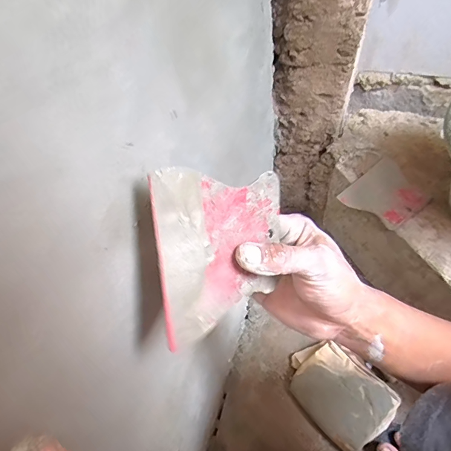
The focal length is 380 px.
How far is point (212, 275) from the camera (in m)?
0.270
